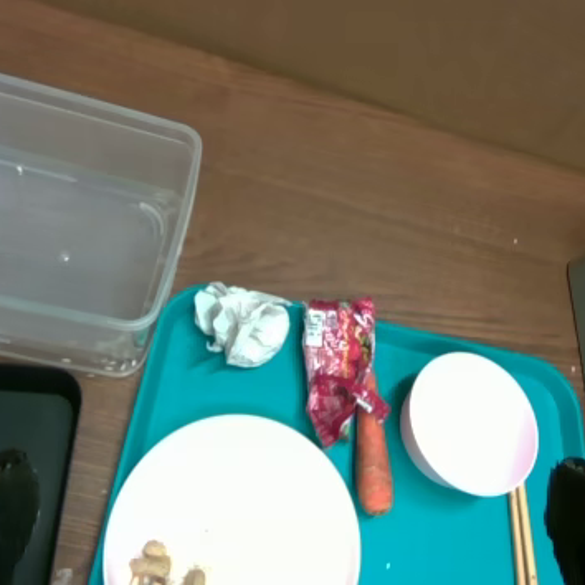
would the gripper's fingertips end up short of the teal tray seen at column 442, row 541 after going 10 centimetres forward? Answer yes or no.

yes

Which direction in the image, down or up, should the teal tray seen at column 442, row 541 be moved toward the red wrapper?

up

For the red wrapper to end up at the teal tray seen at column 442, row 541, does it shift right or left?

right

